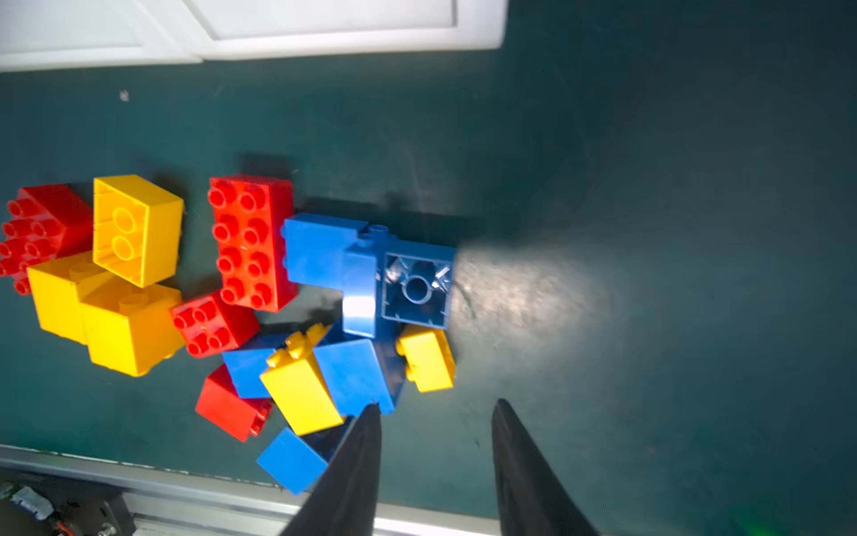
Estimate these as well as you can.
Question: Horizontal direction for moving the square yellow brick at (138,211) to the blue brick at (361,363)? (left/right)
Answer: Right

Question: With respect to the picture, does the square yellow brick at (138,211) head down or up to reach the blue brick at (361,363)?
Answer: Down

